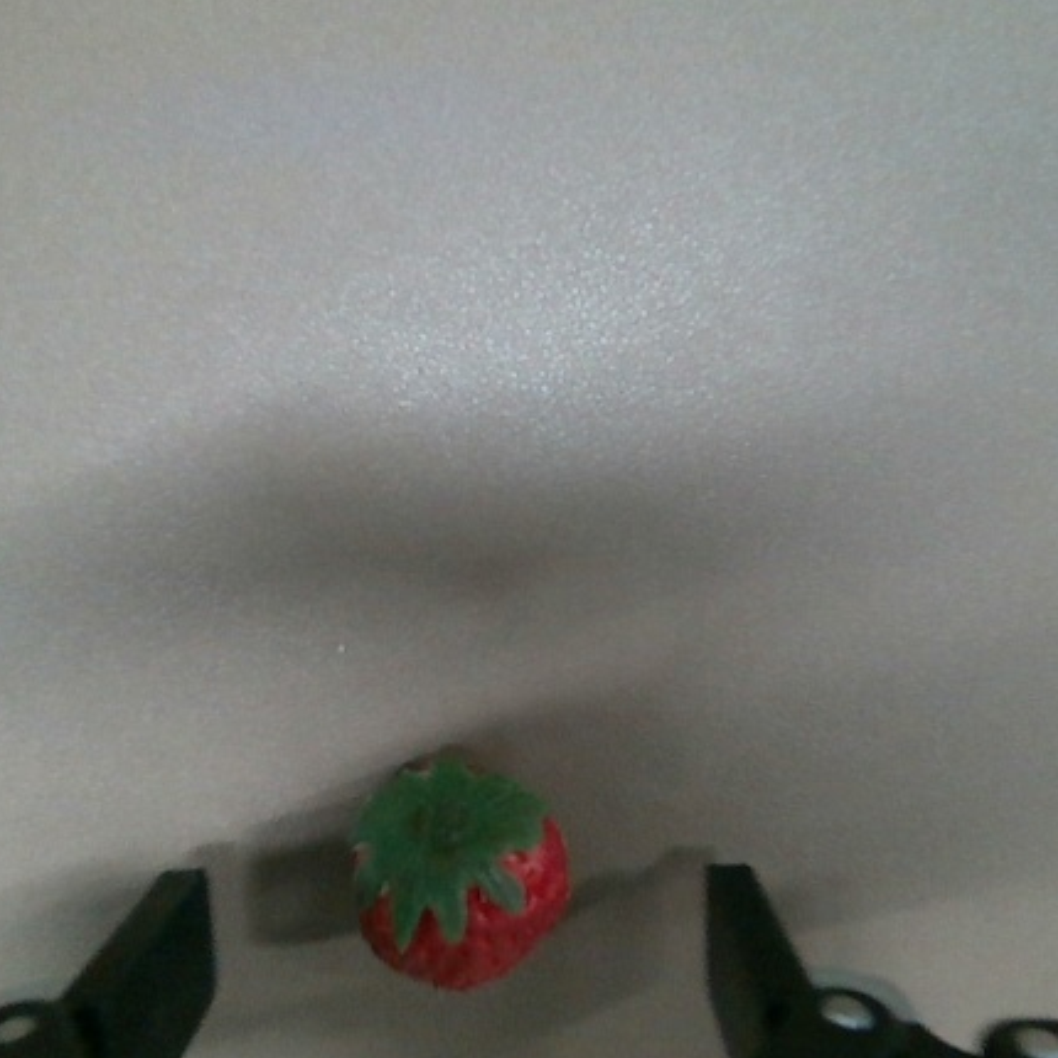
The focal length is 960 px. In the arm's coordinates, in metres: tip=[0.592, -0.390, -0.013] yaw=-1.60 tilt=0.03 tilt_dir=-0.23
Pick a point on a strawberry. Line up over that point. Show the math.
Strawberry: pixel (458, 852)
Going straight down, the gripper lands at: (460, 896)
Offset right in the image ≈ 0.001 m
Offset up in the image ≈ 0.018 m
Image right, in the arm's axes = (cos(yaw), sin(yaw)) = (cos(-1.60), sin(-1.60)) = (-0.029, -1.000)
Image up, in the arm's axes = (-sin(yaw), cos(yaw)) = (1.000, -0.029)
Move = offset right × image right + offset up × image up = 0.001 × (-0.029, -1.000) + 0.018 × (1.000, -0.029) = (0.018, -0.002) m
Goal = tip + move = (0.592, -0.390) + (0.018, -0.002) = (0.610, -0.392) m
Length of the move = √(0.018² + (-0.002)²) = 0.018 m
Lined up to begin with (within 0.02 m)? 0.018 < 0.02, so yes
